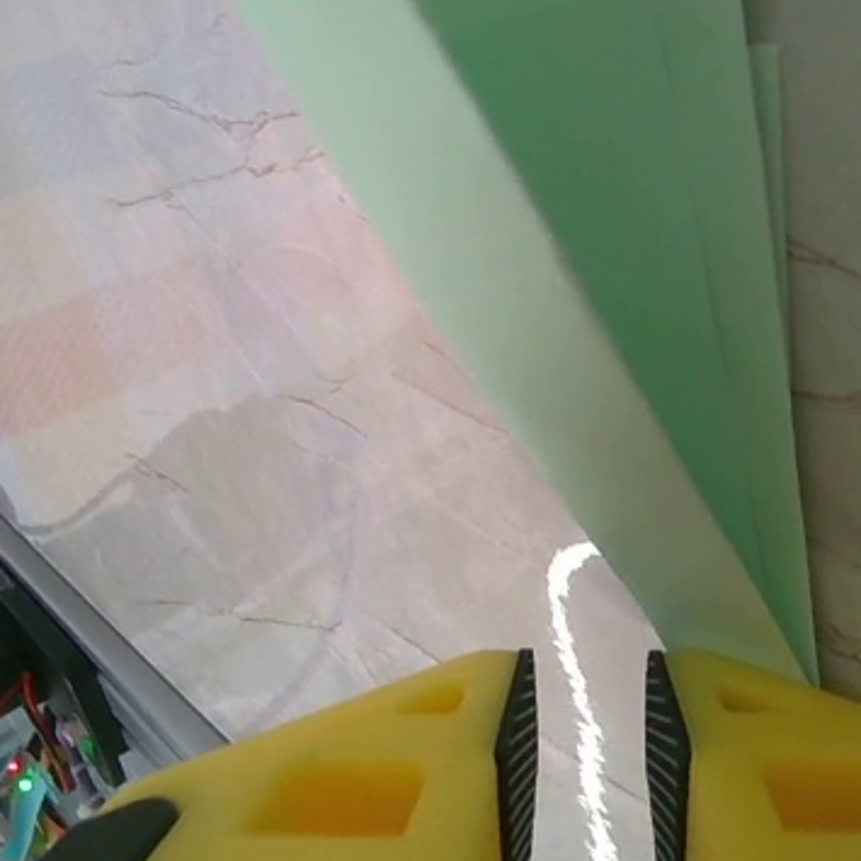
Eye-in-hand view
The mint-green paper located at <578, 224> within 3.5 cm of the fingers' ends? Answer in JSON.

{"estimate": false}

